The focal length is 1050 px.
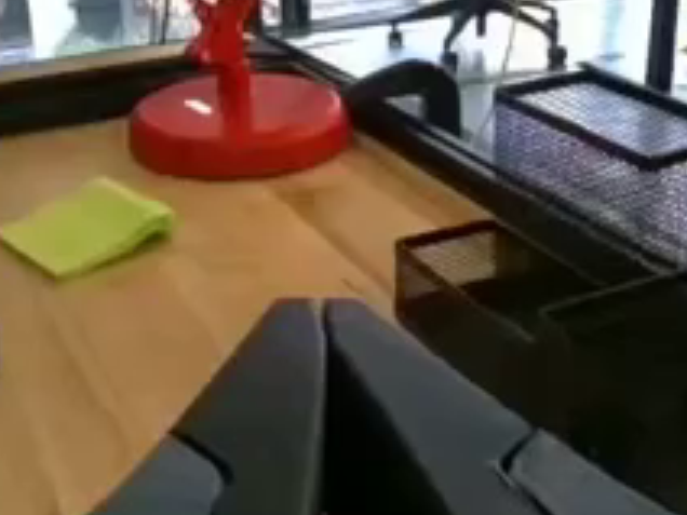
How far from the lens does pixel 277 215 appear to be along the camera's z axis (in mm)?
592

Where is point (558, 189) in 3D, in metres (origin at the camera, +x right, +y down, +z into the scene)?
(0.089, -0.030, 0.459)

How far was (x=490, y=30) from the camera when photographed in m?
3.827

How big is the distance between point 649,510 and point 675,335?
369 millimetres

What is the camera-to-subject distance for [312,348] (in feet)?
0.305

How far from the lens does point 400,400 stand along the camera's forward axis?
84 mm

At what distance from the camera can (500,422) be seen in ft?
0.263

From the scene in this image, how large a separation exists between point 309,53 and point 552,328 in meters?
0.466

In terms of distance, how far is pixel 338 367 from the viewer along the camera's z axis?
0.091 m

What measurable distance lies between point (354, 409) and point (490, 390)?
0.364 metres

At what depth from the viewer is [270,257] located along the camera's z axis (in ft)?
1.792

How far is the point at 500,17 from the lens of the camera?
3.835 m

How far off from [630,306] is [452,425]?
34.1 centimetres

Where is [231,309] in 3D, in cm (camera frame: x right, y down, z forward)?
(-5.4, 2.4, 50.0)

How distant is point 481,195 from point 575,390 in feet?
0.707

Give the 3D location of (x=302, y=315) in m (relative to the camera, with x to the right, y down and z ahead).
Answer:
(-0.004, 0.005, 0.103)

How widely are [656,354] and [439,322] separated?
0.093 m

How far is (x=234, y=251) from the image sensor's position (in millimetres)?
554
